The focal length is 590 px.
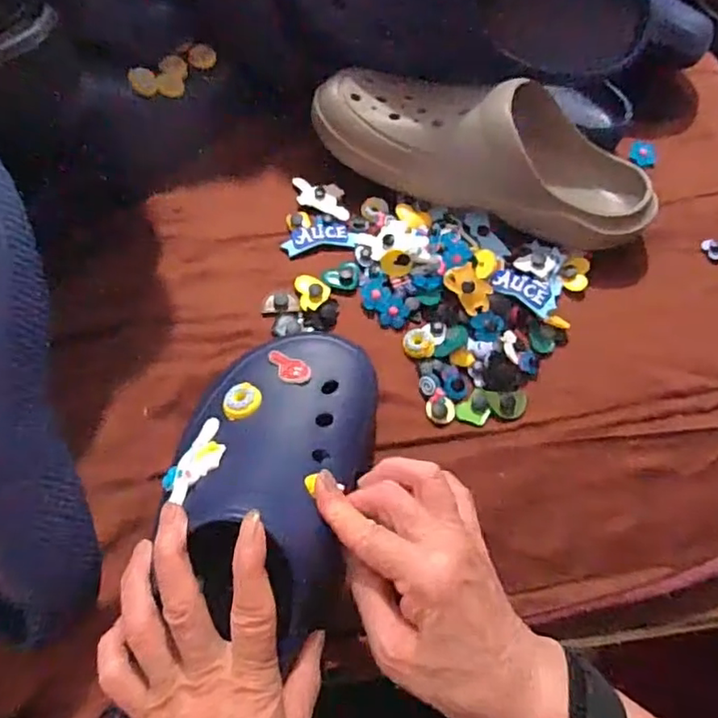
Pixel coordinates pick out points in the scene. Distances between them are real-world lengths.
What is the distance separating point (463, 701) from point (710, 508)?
243 millimetres

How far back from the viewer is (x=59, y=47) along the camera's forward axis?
39.2cm

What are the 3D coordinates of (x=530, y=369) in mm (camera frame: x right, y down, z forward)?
(127, 7, 449)

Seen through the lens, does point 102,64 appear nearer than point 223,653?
No

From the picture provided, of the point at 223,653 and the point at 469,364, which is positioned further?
the point at 469,364

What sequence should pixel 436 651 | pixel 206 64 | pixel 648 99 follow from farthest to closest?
pixel 648 99
pixel 206 64
pixel 436 651

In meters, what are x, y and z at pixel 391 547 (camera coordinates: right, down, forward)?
(0.016, 0.093, 0.307)

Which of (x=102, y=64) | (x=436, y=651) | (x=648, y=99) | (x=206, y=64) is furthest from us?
(x=648, y=99)

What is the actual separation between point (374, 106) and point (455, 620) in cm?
37.7

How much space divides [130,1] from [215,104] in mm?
103

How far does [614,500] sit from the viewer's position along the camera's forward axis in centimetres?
42.9

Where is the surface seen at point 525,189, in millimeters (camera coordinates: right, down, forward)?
(130, -132, 457)

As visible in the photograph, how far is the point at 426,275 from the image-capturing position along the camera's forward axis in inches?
18.57

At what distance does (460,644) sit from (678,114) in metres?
0.563

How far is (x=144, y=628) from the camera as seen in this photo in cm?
30.4

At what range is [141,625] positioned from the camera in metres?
0.304

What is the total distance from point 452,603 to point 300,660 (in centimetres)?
9.3

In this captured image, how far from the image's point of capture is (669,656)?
60.0 centimetres

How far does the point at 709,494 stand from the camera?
434 mm

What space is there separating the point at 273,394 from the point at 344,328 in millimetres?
108

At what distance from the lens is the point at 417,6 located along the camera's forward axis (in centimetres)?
44.7

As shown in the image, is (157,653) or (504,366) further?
(504,366)

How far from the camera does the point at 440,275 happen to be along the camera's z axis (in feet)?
1.540
